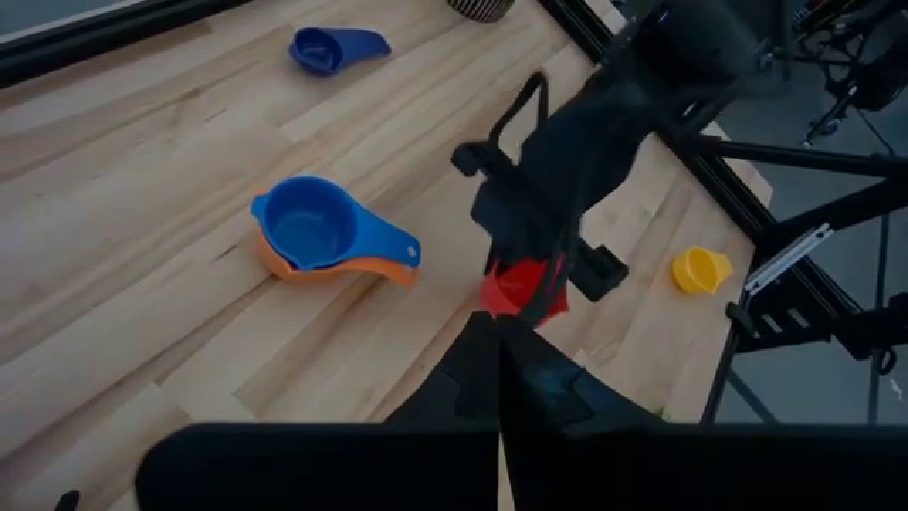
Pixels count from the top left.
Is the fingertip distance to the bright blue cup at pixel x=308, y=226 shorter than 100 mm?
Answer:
No
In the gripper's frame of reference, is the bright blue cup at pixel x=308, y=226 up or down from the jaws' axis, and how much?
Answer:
Down by 51 mm
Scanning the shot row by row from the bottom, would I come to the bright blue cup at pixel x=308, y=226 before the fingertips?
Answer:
No
